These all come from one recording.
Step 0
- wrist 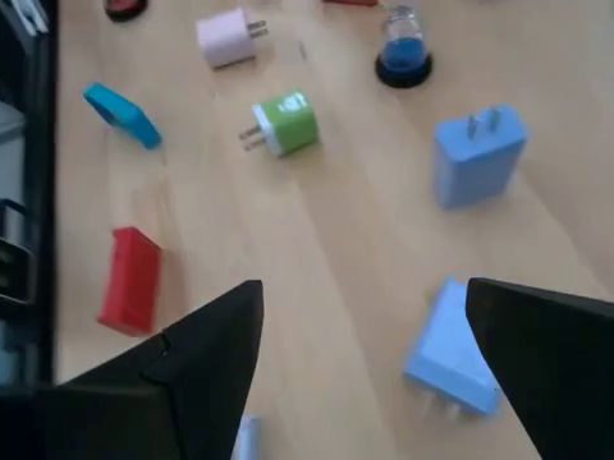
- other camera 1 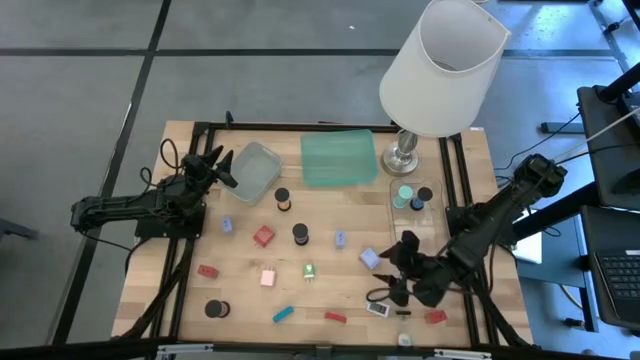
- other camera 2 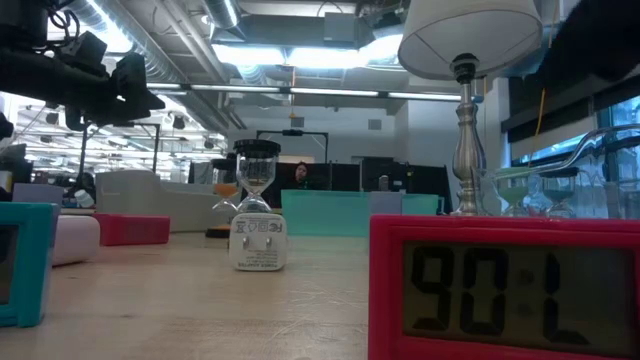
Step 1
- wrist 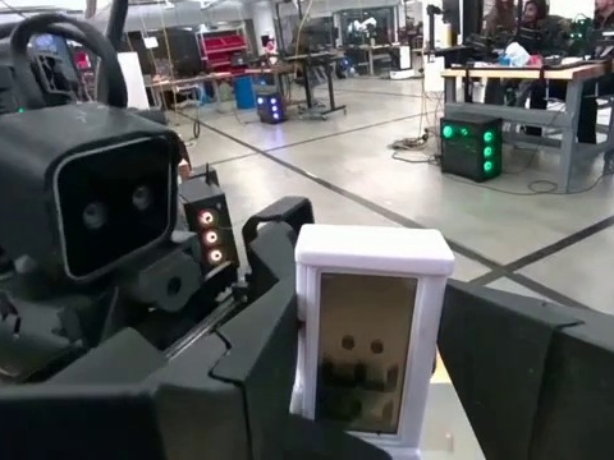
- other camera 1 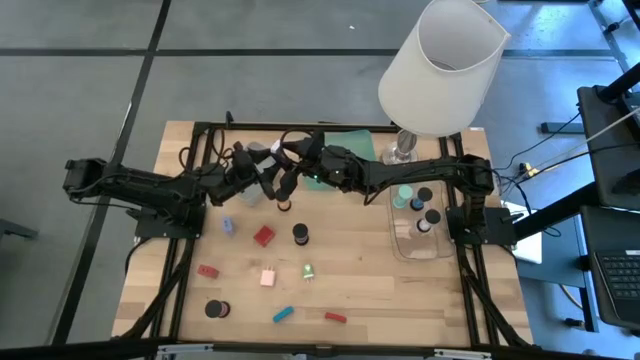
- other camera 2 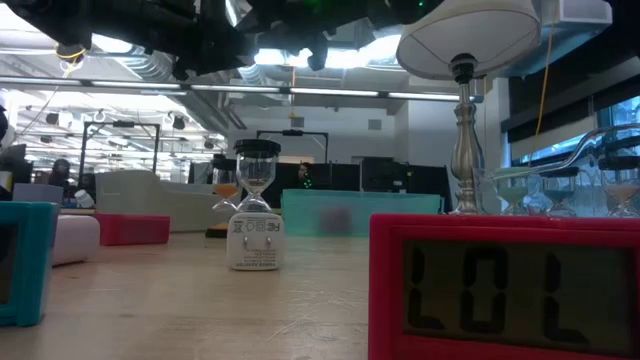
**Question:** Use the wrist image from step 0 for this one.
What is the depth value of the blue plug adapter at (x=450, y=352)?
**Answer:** 7.9 in

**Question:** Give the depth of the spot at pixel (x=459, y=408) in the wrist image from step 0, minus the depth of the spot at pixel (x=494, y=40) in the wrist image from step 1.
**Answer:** -118.6 in

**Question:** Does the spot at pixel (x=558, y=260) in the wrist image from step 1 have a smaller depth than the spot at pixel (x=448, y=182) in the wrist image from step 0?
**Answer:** no

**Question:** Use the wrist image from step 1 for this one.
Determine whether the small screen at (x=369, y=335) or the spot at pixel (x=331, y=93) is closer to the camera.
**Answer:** the small screen at (x=369, y=335)

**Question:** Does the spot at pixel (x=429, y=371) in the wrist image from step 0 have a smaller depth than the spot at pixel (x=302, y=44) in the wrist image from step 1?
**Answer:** yes

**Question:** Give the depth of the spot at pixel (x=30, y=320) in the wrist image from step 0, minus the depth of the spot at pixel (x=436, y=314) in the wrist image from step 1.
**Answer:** 7.7 in

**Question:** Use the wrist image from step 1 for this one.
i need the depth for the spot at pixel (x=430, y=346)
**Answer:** 3.7 in

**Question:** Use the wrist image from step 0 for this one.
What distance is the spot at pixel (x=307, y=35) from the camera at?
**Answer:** 14.7 in

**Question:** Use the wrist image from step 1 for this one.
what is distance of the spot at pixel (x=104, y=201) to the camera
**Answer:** 5.6 in

